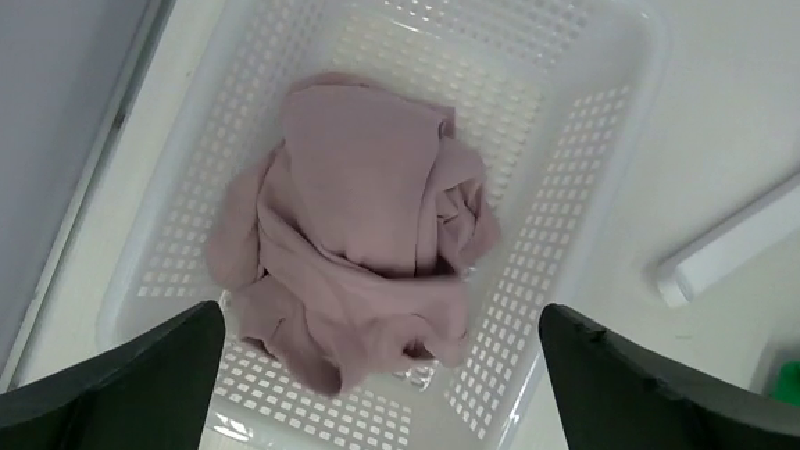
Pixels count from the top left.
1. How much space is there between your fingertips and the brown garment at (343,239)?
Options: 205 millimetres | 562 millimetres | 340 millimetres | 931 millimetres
205 millimetres
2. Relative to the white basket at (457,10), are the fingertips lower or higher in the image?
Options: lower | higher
lower
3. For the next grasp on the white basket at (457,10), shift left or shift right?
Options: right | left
right
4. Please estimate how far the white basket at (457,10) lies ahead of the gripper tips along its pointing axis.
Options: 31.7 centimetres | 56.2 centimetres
31.7 centimetres
